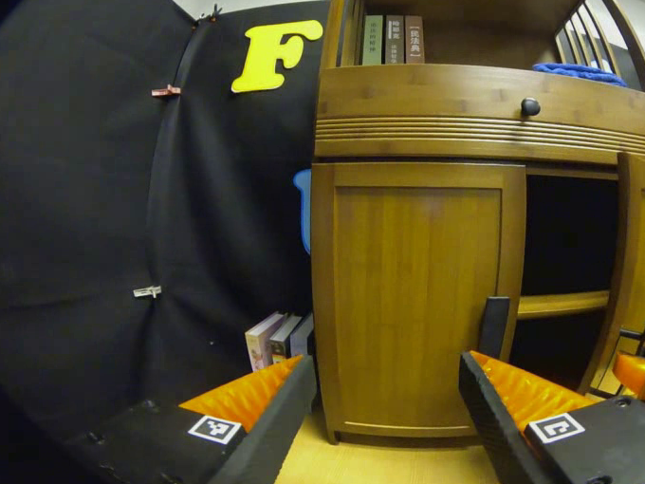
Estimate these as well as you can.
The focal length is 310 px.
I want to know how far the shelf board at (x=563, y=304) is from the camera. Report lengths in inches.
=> 13
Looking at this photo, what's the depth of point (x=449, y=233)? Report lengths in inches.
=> 14
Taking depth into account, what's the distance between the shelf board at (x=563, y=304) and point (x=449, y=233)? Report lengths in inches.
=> 9
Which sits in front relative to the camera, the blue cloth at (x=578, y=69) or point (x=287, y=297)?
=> blue cloth at (x=578, y=69)
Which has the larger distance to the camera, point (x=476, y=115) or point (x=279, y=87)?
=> point (x=279, y=87)
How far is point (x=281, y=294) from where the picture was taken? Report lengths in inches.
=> 36
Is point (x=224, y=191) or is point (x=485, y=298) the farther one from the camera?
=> point (x=224, y=191)
